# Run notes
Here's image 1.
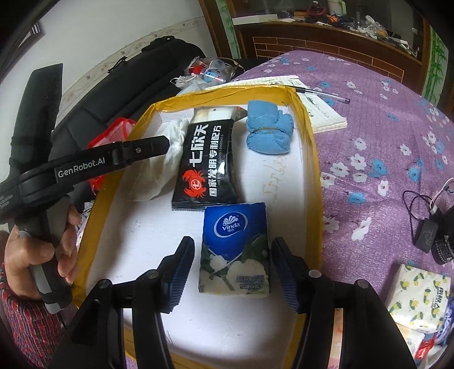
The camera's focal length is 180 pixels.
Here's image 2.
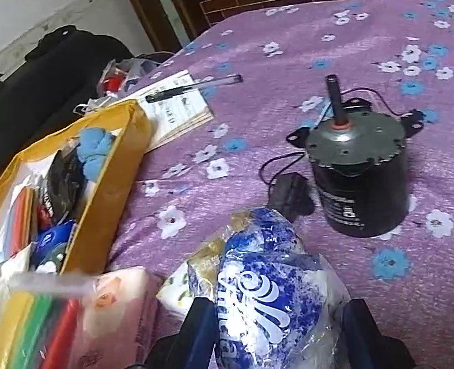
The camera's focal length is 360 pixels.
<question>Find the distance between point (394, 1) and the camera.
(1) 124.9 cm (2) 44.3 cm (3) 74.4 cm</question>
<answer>(2) 44.3 cm</answer>
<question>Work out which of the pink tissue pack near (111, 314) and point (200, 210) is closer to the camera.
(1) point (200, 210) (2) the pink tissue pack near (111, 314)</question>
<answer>(2) the pink tissue pack near (111, 314)</answer>
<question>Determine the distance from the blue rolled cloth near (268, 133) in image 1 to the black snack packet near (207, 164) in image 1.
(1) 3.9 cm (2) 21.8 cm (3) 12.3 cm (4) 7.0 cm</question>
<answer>(4) 7.0 cm</answer>
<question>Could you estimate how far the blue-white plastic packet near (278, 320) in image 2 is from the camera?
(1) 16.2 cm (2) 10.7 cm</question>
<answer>(2) 10.7 cm</answer>
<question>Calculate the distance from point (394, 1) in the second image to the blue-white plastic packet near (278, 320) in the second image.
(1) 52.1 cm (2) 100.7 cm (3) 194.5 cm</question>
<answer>(1) 52.1 cm</answer>
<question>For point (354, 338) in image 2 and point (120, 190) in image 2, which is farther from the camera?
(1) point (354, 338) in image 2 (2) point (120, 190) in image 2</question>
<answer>(2) point (120, 190) in image 2</answer>
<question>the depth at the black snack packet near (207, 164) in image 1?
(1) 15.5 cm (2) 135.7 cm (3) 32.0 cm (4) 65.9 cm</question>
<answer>(1) 15.5 cm</answer>
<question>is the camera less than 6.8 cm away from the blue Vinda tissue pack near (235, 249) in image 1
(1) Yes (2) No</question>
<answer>(2) No</answer>
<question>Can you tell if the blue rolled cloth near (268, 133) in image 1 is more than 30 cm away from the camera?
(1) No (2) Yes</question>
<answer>(1) No</answer>
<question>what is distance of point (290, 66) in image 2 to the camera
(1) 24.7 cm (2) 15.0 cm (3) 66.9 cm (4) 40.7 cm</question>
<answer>(4) 40.7 cm</answer>
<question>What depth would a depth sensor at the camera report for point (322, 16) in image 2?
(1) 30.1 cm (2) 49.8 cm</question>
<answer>(2) 49.8 cm</answer>
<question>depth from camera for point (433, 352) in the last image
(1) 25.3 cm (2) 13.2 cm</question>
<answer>(2) 13.2 cm</answer>
